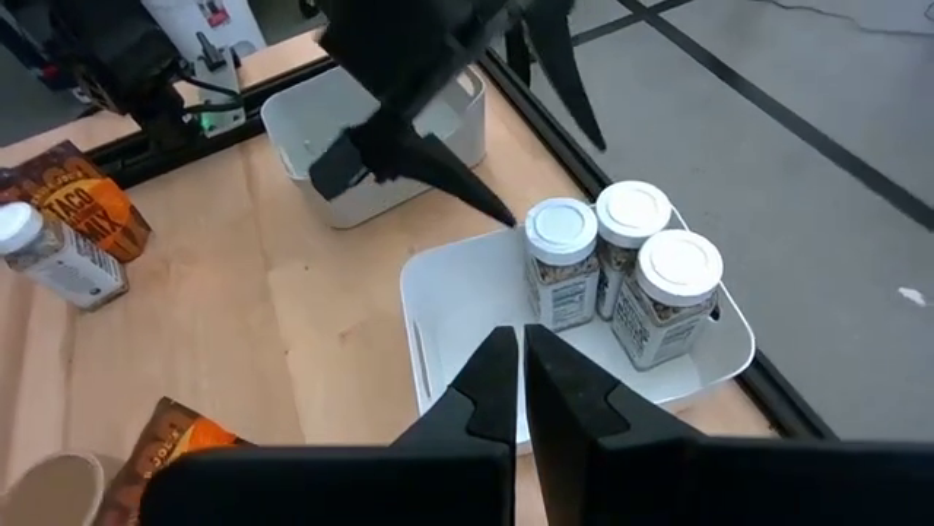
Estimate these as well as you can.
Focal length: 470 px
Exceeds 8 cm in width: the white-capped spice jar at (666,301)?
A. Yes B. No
B
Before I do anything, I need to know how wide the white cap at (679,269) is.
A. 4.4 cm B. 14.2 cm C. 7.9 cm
A
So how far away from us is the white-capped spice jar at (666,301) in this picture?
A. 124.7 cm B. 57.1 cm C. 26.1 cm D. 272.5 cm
C
